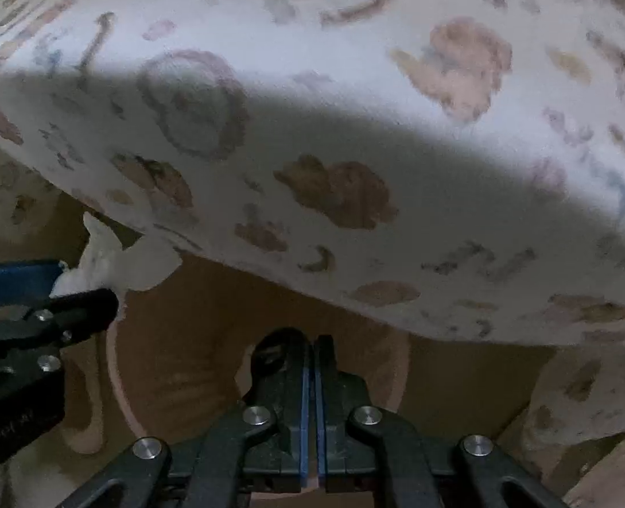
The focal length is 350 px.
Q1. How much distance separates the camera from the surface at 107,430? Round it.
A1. Roughly 0.42 m.

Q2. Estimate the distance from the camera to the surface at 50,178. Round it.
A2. Roughly 0.16 m.

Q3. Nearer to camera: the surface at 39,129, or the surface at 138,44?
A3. The surface at 138,44.

